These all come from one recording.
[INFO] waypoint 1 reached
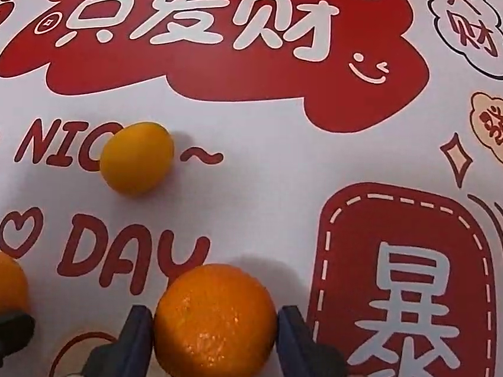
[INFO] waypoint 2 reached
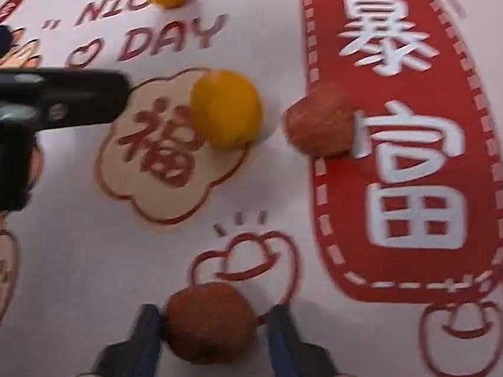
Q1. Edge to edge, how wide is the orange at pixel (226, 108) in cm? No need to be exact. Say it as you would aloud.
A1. three centimetres

